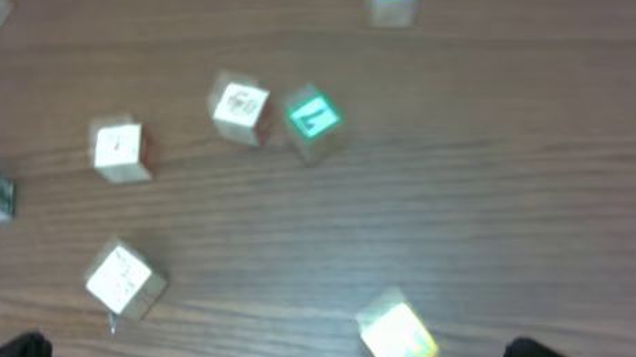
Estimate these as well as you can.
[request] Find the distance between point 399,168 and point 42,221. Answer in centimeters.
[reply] ~25.1 cm
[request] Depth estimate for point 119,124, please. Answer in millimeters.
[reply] ~332 mm
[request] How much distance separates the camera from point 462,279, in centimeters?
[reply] ~26.8 cm
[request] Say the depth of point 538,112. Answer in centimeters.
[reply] ~31.1 cm
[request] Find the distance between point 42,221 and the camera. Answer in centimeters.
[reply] ~30.3 cm
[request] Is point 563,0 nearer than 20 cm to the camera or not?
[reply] nope
